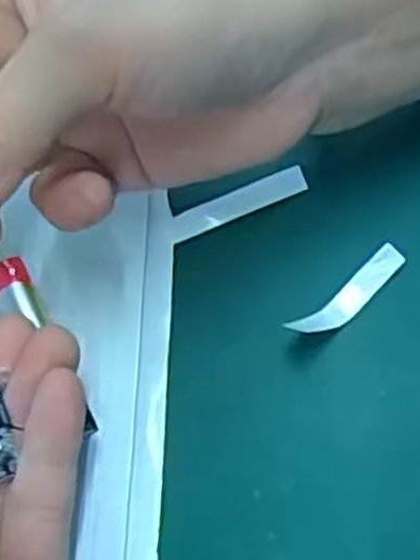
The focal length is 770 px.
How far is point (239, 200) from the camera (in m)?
0.241
